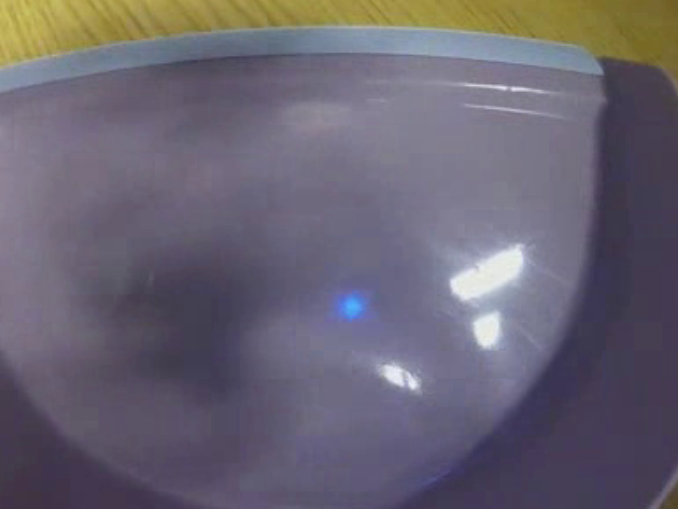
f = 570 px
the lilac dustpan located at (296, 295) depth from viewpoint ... 14 cm
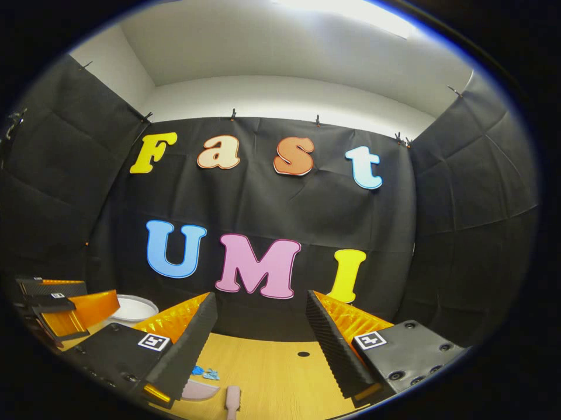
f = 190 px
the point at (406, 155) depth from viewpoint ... 95 cm
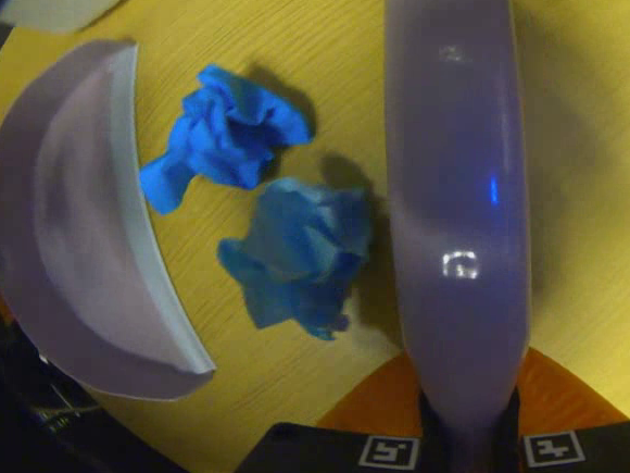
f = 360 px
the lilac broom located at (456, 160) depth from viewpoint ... 8 cm
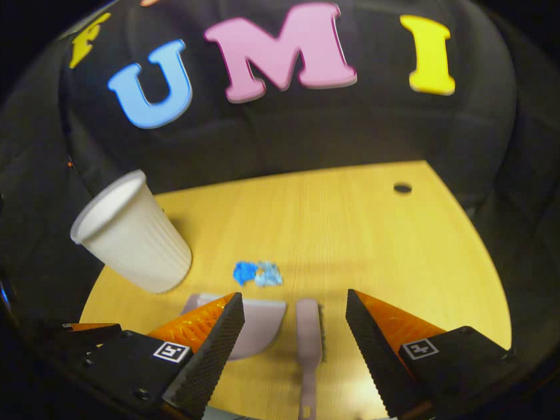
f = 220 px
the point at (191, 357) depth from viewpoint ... 6 cm
